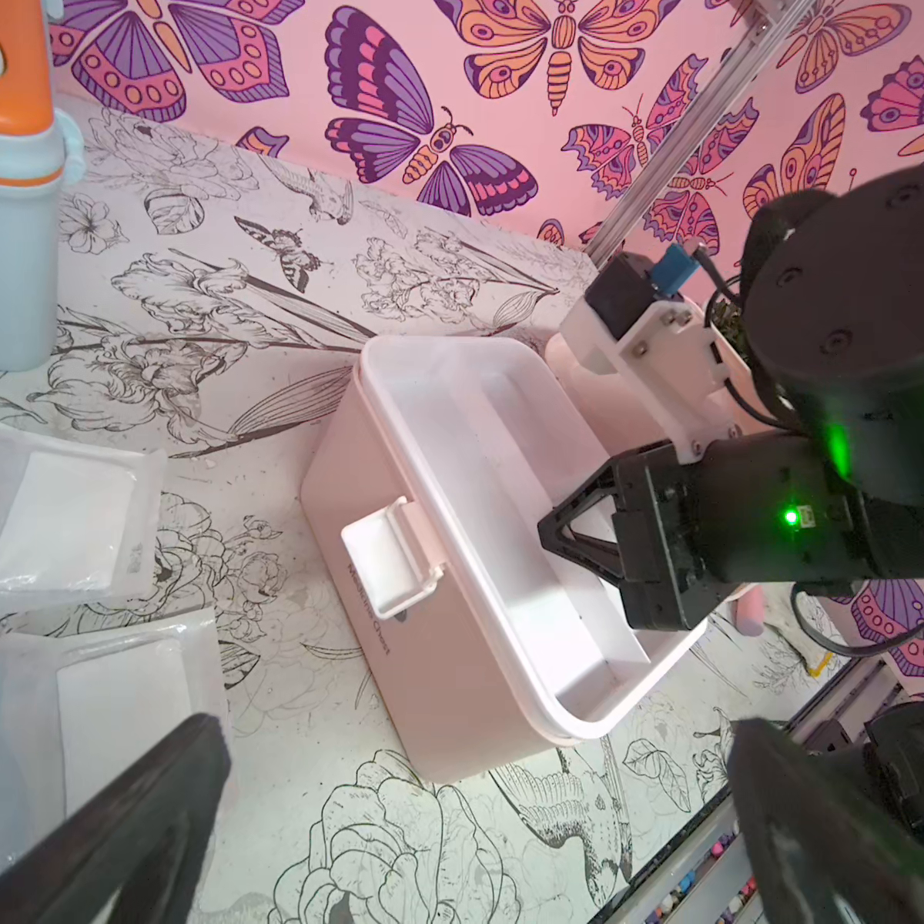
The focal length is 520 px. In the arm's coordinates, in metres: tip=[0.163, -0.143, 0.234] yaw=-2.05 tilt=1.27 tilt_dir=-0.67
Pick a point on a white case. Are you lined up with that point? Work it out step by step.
White case: pixel (422, 687)
Going straight down, the gripper lands at: (227, 878)
Gap right in the image ~ 0.066 m
Gap up in the image ~ 0.077 m
Image right, in the arm's axes = (cos(yaw), sin(yaw)) = (cos(-2.05), sin(-2.05)) = (-0.461, -0.887)
Image up, in the arm's axes = (-sin(yaw), cos(yaw)) = (0.887, -0.461)
Move = gap right * image right + gap up * image up = 0.066 * (-0.461, -0.887) + 0.077 * (0.887, -0.461) = (0.038, -0.094) m
New position = tip + move = (0.163, -0.143) + (0.038, -0.094) = (0.201, -0.237) m
Distance to move = sqrt(0.038**2 + (-0.094)**2) = 0.101 m
Lined up (within 0.02 m)? 0.101 >= 0.02, so no
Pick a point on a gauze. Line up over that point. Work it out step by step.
Gauze: pixel (60, 529)
Going straight down, the gripper lands at: (227, 878)
Gap right in the image ~ -0.128 m
Gap up in the image ~ 0.132 m
Image right, in the arm's axes = (cos(yaw), sin(yaw)) = (cos(-2.05), sin(-2.05)) = (-0.461, -0.887)
Image up, in the arm's axes = (-sin(yaw), cos(yaw)) = (0.887, -0.461)
Move = gap right * image right + gap up * image up = -0.128 * (-0.461, -0.887) + 0.132 * (0.887, -0.461) = (0.176, 0.053) m
New position = tip + move = (0.163, -0.143) + (0.176, 0.053) = (0.339, -0.090) m
Distance to move = sqrt(0.176**2 + 0.053**2) = 0.184 m
Lined up before the move (within 0.02 m)? 0.184 >= 0.02, so no
